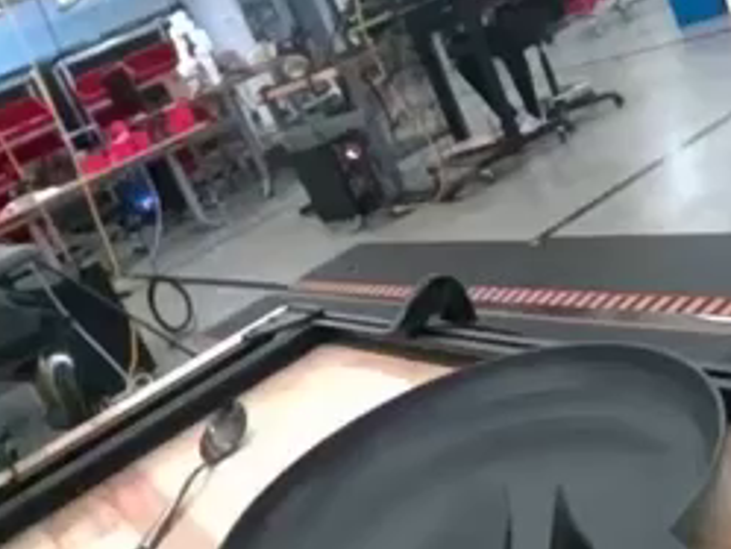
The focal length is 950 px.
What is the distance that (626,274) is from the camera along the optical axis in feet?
9.73

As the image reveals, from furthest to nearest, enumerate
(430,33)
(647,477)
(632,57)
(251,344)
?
(632,57)
(430,33)
(251,344)
(647,477)

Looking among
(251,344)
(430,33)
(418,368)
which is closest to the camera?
(418,368)

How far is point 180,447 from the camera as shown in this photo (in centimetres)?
74.1

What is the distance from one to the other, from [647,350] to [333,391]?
0.968 feet

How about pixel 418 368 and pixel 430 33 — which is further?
pixel 430 33

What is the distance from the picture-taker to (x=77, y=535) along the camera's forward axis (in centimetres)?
65.7

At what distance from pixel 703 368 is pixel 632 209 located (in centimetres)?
318.9

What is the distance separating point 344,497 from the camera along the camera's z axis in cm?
51.6

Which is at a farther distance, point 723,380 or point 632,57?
point 632,57

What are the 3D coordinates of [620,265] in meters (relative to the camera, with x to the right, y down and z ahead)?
(0.841, -0.027, 3.058)

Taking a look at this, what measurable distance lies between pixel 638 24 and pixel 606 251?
8.712 feet

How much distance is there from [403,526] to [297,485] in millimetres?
67

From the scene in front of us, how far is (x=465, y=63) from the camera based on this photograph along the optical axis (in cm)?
459.9

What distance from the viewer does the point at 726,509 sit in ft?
1.26

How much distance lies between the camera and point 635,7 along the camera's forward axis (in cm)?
551.7

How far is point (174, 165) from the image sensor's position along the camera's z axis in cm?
481.6

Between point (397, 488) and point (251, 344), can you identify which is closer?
point (397, 488)

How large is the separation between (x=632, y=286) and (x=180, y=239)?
2.87 m

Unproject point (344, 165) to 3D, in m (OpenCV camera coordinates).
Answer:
(-0.087, -0.526, 4.764)

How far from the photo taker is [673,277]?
9.167ft

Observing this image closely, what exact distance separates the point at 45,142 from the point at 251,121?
0.97 m

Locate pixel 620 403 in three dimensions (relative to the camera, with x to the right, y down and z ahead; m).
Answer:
(0.132, 0.066, 0.475)
